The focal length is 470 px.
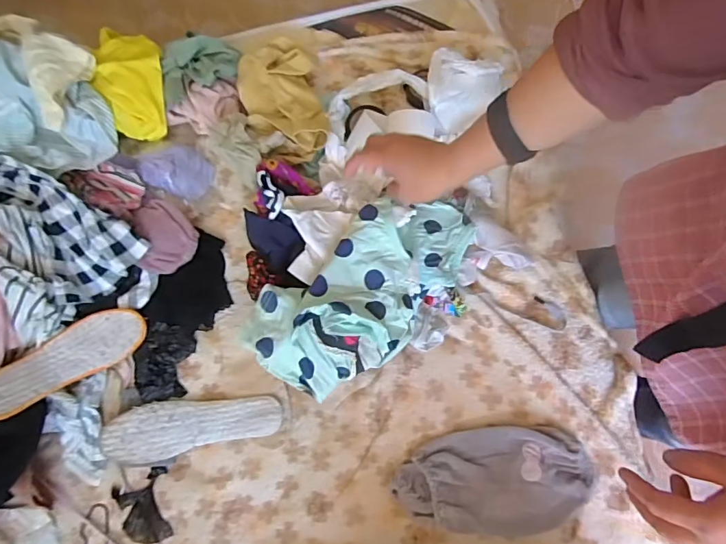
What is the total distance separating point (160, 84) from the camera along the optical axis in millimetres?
725

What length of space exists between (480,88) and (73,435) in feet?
2.586

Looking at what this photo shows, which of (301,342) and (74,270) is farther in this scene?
(74,270)

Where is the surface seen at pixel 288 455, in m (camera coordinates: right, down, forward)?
(-0.105, 0.262, 0.671)

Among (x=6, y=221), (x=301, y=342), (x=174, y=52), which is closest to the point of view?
(x=301, y=342)

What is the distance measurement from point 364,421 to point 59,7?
1.487 metres

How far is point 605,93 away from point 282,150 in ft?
1.527

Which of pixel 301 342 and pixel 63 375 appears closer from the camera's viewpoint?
pixel 301 342

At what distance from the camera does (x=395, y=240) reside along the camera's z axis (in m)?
0.613

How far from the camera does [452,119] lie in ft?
2.325

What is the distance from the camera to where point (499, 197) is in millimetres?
699

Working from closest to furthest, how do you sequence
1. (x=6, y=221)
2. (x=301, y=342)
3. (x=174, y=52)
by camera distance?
(x=301, y=342) → (x=6, y=221) → (x=174, y=52)

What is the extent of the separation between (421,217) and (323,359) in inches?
9.58

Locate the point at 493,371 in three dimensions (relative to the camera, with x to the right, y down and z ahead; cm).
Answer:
(19.1, 14.5, 67.6)

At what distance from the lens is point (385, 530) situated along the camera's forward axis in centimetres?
64.5

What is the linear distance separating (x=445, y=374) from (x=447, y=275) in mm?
150

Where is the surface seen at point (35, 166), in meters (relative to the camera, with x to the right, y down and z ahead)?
(-0.471, -0.153, 0.696)

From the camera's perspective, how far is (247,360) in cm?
70.5

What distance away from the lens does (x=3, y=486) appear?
631mm

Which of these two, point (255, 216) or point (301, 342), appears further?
point (255, 216)

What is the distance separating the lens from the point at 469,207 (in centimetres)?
66.9

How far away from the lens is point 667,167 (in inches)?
19.36

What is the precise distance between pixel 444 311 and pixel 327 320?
0.205 m
